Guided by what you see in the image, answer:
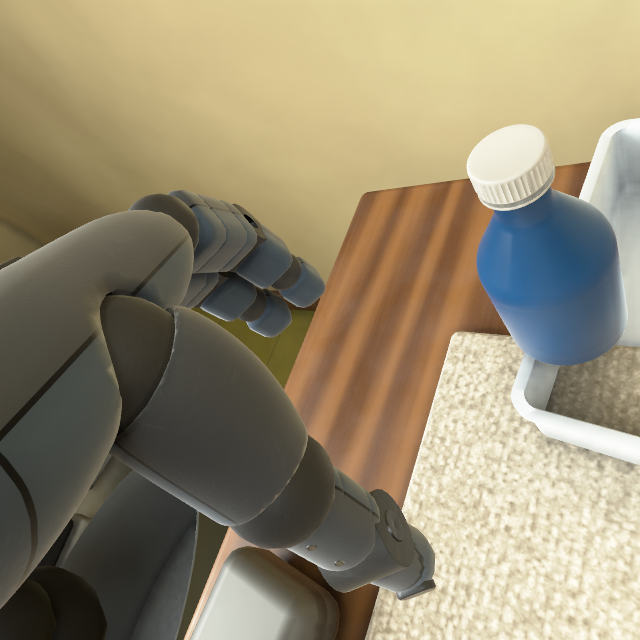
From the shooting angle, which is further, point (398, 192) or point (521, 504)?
point (398, 192)

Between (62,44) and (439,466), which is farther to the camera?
(62,44)

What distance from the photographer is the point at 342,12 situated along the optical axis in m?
0.569

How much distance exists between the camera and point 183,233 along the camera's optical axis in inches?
4.03

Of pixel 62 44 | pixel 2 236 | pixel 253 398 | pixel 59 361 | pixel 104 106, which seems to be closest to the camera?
pixel 59 361

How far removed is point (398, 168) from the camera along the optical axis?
0.789 metres

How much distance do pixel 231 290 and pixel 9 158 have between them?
1.551m

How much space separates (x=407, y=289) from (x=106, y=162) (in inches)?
40.85

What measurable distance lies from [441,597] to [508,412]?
0.385 ft

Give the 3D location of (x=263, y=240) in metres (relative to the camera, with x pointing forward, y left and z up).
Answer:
(0.153, 0.019, 0.027)

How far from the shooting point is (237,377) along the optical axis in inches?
2.96

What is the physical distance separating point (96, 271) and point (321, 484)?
0.054 meters

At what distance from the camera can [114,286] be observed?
0.242 ft

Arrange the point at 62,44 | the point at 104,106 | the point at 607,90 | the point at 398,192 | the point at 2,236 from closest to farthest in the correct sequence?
the point at 398,192
the point at 607,90
the point at 62,44
the point at 104,106
the point at 2,236

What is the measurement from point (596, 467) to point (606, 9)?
1.552 feet

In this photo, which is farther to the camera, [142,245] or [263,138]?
[263,138]

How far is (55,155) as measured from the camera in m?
1.219

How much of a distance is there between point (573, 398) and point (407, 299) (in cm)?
16.0

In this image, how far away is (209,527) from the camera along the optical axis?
3.401 feet

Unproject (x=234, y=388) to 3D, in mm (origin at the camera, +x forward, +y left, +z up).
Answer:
(74, 14, -11)

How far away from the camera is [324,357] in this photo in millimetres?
422

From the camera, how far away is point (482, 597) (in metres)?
0.254

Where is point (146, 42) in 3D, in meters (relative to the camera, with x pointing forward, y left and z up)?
(0.732, 0.279, 0.446)
